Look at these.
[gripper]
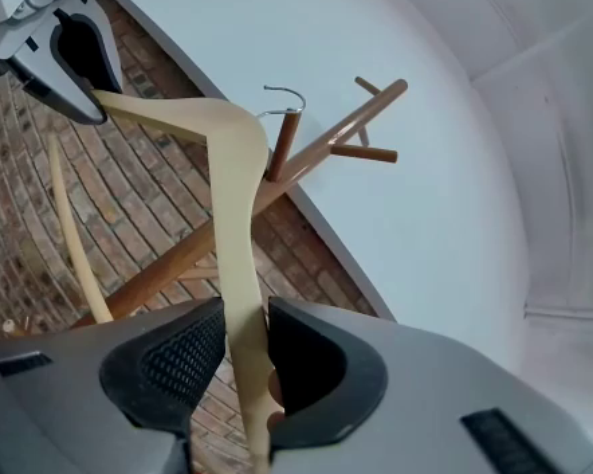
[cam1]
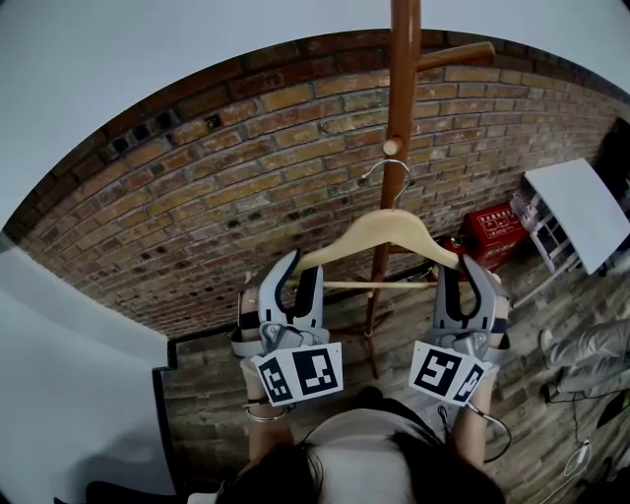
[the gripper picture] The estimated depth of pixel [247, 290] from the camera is 10.9 centimeters.
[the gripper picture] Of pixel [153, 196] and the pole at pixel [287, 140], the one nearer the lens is the pole at pixel [287, 140].
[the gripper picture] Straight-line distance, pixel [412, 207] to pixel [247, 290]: 65.8 centimeters.
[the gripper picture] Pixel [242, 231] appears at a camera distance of 11.2 centimeters.
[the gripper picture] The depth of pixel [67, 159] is 31.1 centimeters.
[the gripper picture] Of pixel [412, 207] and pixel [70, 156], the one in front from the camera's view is pixel [70, 156].
